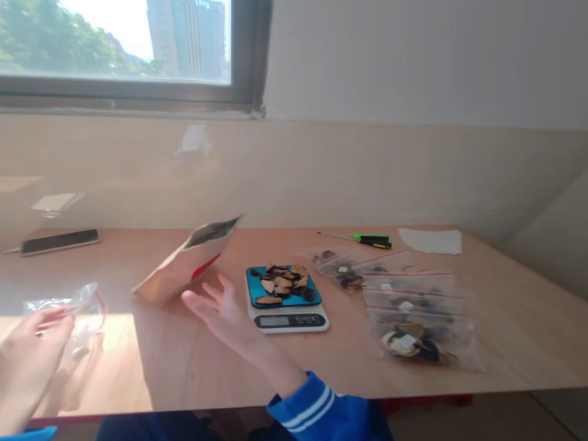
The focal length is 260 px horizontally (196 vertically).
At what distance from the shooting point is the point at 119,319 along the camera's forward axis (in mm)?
386

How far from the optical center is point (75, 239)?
56.5 centimetres

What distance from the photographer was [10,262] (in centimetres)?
45.2

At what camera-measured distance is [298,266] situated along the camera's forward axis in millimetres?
541

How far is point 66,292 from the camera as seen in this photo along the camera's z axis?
41.8 centimetres

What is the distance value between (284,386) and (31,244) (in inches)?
26.79

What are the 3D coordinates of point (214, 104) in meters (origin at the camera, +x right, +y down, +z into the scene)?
(-0.169, -0.322, 0.530)

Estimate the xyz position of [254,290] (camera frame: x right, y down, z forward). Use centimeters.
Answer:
(-7.4, 17.6, 47.1)

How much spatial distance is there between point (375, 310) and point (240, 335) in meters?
0.26

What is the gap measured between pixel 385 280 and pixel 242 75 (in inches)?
23.70

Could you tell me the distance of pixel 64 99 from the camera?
0.47 metres

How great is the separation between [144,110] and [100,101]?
0.09 metres

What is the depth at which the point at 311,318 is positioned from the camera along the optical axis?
445mm

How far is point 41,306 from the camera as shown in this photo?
32.1cm

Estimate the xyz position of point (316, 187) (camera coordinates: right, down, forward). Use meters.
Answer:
(0.074, -0.161, 0.994)

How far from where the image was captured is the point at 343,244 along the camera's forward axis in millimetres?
689
